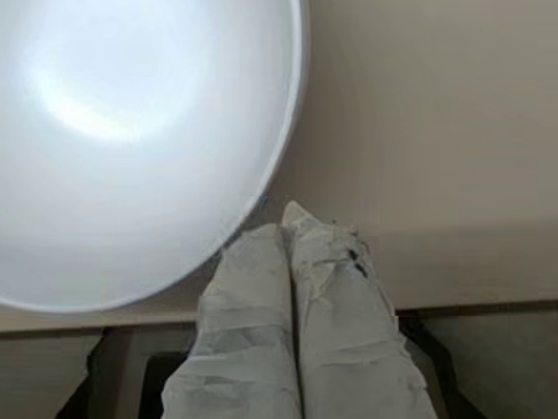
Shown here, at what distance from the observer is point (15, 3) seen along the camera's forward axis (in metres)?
0.202

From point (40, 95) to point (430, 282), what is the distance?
0.371 feet

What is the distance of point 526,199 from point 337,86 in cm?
5.4

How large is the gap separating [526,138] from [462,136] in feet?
0.048

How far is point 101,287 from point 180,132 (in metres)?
0.048

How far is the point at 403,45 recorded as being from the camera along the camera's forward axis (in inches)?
7.80

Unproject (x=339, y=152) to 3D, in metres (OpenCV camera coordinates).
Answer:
(0.015, -0.014, 0.206)

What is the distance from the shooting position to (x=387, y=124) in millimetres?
202

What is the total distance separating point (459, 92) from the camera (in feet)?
0.648

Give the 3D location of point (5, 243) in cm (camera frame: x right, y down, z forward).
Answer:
(-6.7, 0.8, 19.2)

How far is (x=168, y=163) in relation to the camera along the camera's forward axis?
205mm

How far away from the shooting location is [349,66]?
0.201 meters

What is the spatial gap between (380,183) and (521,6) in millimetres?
51

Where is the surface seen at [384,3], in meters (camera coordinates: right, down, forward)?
(0.025, -0.048, 0.197)

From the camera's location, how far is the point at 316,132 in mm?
207

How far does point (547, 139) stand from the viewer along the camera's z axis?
196mm

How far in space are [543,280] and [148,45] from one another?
0.116m

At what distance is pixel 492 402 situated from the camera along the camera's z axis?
1144mm
